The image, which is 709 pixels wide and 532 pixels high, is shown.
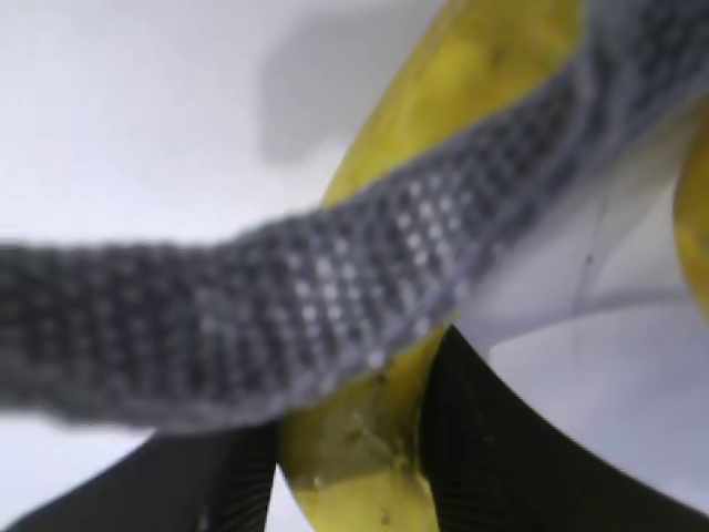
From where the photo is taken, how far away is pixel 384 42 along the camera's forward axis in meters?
0.120

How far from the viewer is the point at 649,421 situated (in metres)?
0.144

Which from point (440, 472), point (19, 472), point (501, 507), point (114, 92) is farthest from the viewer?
point (19, 472)

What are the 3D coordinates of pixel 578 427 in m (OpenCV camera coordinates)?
(0.060, 0.049, 0.147)

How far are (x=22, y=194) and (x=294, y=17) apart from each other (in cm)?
8.5

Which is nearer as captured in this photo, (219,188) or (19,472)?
(219,188)

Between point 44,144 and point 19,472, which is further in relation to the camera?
point 19,472

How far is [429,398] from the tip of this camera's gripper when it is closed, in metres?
0.022

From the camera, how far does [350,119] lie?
126 mm

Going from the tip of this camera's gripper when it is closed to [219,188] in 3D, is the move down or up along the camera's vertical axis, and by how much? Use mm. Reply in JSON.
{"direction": "up", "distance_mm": 40}

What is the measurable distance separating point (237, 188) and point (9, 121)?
59mm

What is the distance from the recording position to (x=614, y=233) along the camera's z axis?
0.420 ft

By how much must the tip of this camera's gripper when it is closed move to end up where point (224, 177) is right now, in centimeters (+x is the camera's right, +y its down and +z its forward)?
(-3.2, -4.2, 1.4)

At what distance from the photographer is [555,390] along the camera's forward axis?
0.474 feet

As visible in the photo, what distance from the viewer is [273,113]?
5.03 inches

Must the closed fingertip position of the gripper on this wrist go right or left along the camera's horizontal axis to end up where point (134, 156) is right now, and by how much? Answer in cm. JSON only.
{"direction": "left", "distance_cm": 5.4}

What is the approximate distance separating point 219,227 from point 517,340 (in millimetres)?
82

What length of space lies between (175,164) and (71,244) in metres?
0.038

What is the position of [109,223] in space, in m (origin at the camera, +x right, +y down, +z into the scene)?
(-0.065, -0.006, 0.143)

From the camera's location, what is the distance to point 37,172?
0.461 feet

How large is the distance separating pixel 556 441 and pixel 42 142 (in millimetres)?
134

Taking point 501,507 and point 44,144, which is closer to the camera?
point 501,507

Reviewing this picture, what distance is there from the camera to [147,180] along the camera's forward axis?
0.138 metres

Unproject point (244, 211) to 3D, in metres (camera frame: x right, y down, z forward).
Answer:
(-0.028, -0.009, 0.137)

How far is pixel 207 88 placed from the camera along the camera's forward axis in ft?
0.421

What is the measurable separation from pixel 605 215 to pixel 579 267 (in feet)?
0.046

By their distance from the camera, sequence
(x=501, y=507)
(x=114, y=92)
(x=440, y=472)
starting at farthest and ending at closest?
(x=114, y=92) > (x=440, y=472) > (x=501, y=507)
